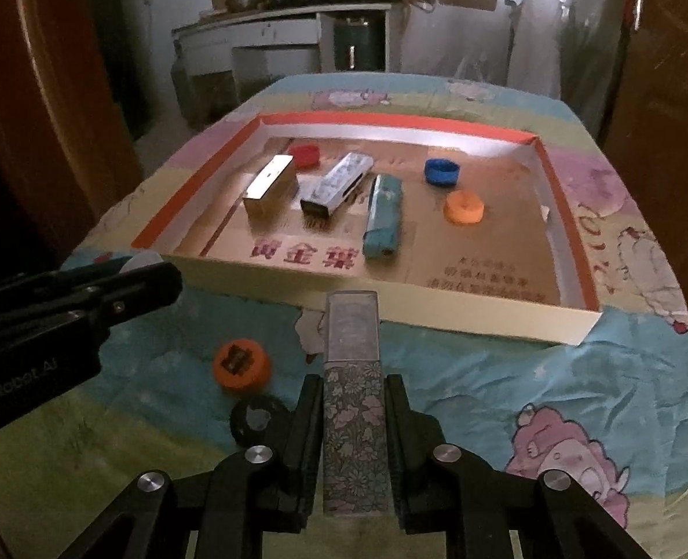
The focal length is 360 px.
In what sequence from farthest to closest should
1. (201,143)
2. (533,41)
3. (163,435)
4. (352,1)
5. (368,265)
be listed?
(352,1), (533,41), (201,143), (368,265), (163,435)

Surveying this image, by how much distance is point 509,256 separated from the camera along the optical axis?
8.91 inches

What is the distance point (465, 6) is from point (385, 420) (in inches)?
85.26

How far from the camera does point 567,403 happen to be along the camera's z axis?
153mm

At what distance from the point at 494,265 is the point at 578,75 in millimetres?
1569

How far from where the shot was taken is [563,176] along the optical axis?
1.008 ft

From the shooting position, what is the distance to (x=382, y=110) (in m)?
0.429

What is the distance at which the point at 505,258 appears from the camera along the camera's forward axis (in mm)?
225

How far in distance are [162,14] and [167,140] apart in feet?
3.364

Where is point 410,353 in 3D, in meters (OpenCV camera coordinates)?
(0.035, 0.039, 0.184)

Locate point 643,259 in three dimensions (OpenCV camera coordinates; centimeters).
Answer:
(24.9, -1.9, 22.1)

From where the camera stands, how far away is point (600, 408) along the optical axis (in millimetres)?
147

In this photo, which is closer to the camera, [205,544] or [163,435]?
[205,544]

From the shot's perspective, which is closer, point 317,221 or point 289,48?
point 317,221

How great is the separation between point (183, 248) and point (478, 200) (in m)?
0.227

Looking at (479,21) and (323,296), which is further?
(479,21)

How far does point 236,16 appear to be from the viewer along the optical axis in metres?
1.376

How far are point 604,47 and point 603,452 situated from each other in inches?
59.87

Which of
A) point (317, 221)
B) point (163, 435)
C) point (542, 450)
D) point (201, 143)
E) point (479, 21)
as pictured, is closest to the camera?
point (542, 450)

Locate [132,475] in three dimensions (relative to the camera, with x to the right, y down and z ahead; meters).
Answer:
(-0.112, 0.100, 0.141)

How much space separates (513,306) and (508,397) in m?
0.046

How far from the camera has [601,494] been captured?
0.116m

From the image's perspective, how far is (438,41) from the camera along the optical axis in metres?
1.626
